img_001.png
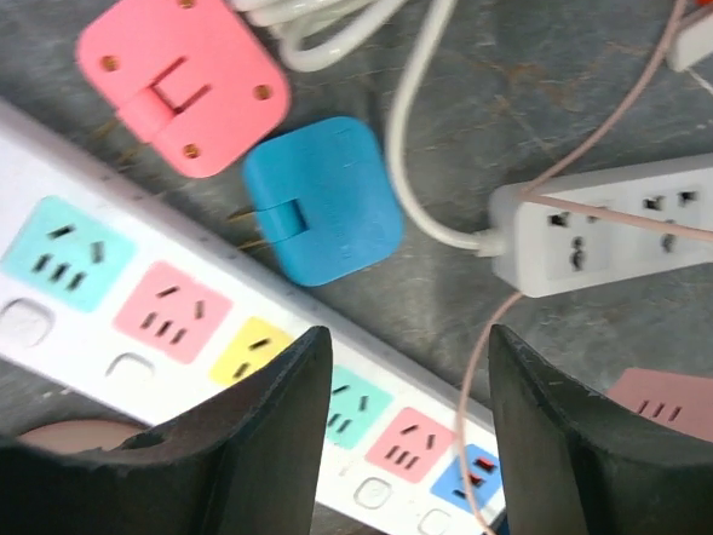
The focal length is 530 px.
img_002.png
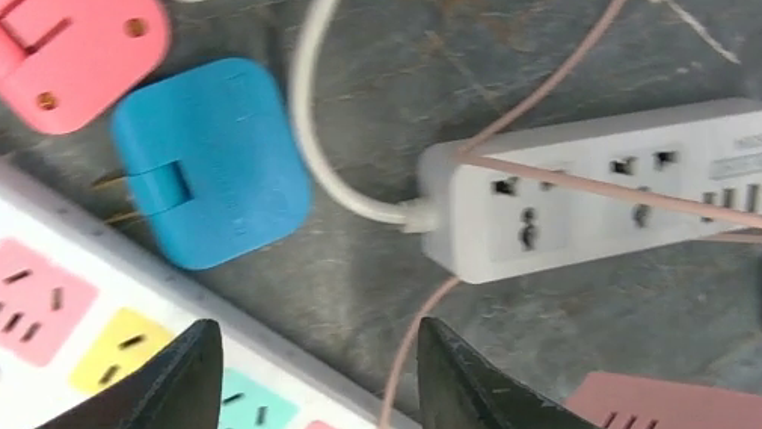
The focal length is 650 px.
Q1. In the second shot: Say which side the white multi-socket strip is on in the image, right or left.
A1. Right

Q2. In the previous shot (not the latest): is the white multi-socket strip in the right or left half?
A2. Right

